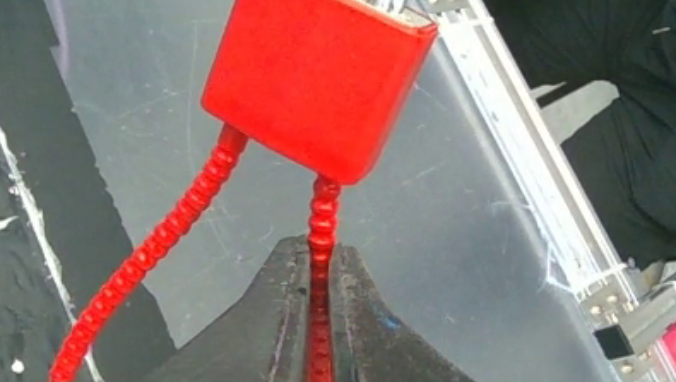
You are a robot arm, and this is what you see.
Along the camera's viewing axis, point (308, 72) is 128 millimetres out.
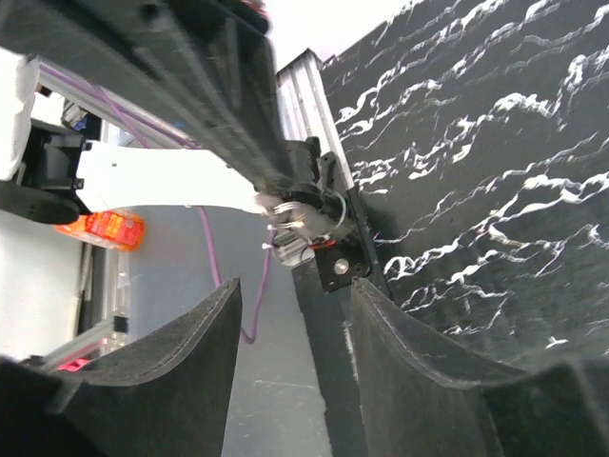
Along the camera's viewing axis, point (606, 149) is 394 millimetres out.
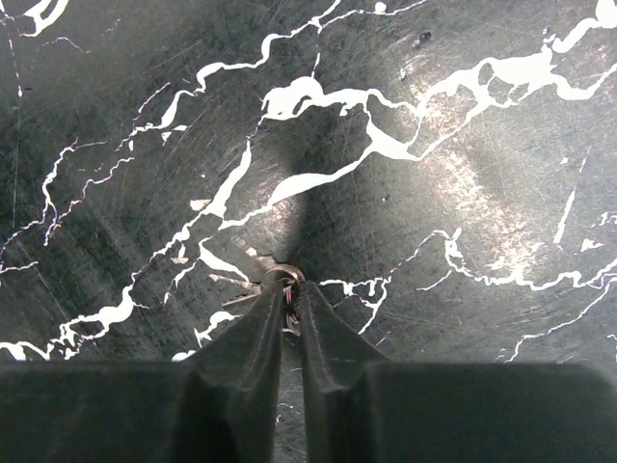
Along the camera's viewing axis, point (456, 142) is 136 millimetres out.
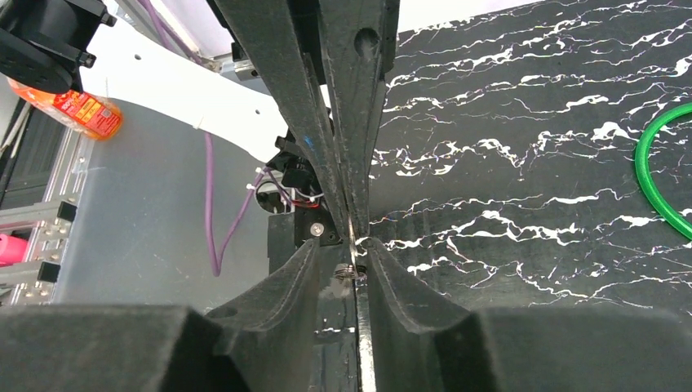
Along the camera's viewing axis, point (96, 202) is 628 millimetres out.
